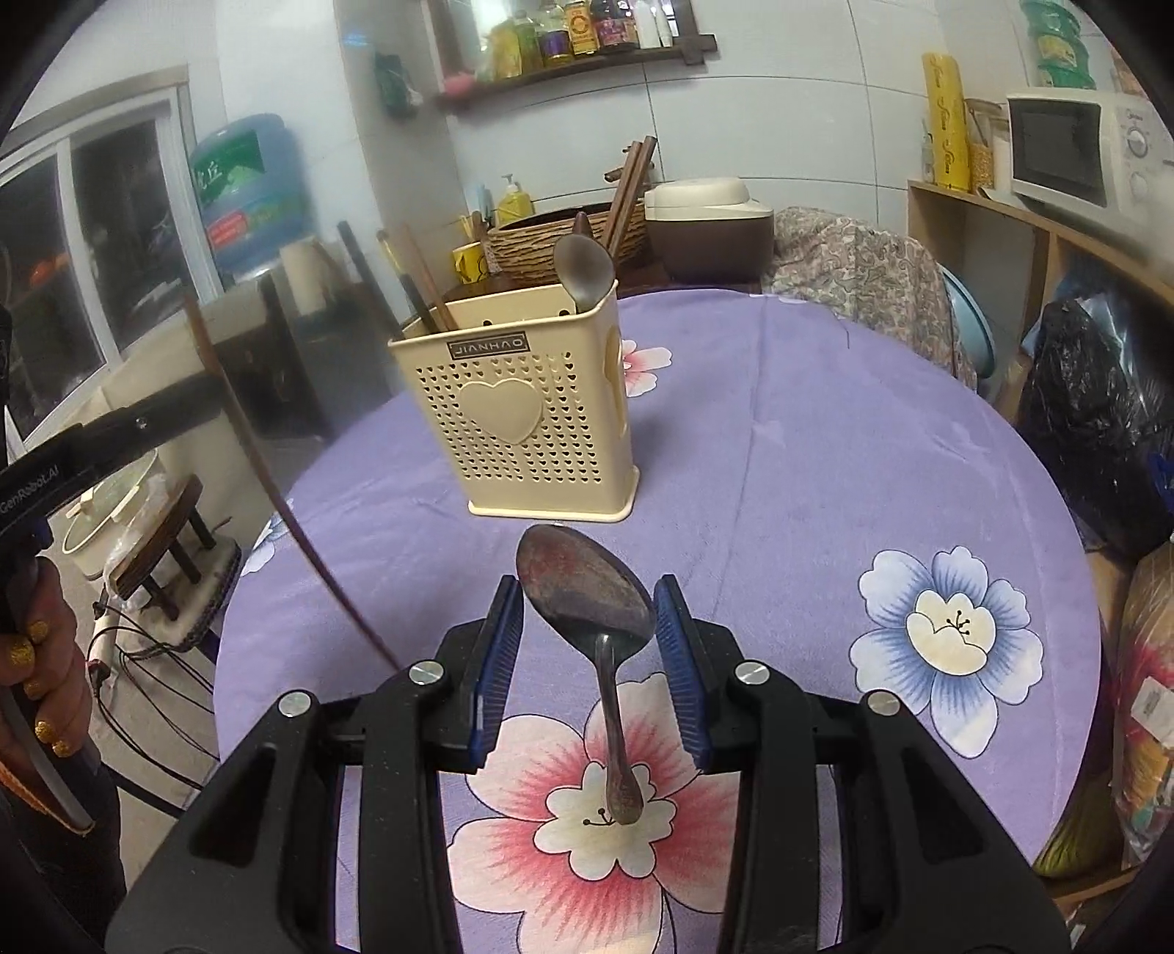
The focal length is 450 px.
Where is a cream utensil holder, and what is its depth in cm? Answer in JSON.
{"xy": [523, 398], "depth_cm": 26.6}
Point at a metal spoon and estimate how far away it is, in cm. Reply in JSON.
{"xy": [585, 266], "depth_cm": 21.4}
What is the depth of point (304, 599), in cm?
30.6
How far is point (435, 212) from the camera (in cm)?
102.6
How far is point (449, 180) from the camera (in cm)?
105.3
